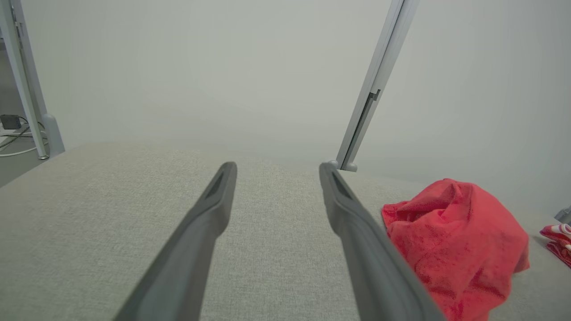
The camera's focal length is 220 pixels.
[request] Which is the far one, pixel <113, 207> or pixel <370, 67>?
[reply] pixel <370, 67>
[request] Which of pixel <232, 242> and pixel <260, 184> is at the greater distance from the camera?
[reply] pixel <260, 184>
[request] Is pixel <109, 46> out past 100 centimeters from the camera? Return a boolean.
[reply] false
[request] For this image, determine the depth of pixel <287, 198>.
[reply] 34 centimeters
